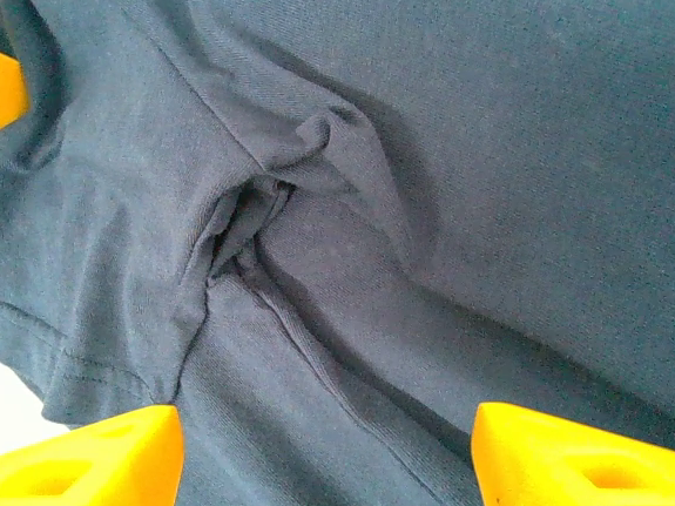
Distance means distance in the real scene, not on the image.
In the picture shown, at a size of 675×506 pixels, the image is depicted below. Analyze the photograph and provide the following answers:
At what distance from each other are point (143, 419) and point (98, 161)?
0.122 m

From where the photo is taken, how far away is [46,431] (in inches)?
8.25

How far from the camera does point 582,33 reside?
0.104 metres

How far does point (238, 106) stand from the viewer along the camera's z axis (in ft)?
0.447

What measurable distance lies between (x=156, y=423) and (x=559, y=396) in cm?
9.0

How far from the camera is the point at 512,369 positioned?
114mm

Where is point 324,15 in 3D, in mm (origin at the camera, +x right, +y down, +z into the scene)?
(-4, -65, 126)

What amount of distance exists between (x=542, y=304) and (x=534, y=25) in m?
0.065

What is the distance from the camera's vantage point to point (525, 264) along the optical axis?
11.0cm

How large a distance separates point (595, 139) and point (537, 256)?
0.029m

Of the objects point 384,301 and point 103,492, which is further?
point 384,301

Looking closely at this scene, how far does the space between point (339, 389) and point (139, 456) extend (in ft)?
0.210

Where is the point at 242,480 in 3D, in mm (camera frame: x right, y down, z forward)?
(-31, 73, 146)

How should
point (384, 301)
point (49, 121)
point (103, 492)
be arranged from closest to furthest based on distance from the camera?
1. point (103, 492)
2. point (384, 301)
3. point (49, 121)

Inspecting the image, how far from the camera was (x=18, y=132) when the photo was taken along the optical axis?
183 millimetres

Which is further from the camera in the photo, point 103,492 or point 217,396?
point 217,396

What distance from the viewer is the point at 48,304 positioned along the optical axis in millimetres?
197

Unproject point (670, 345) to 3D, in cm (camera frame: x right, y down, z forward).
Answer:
(7.1, 2.0, 10.0)

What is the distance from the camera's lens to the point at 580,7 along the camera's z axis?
0.104 m

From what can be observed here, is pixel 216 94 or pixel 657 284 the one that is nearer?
pixel 657 284

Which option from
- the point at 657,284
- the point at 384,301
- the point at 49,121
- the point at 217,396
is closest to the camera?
the point at 657,284

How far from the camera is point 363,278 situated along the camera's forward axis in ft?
0.428

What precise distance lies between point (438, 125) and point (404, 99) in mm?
11
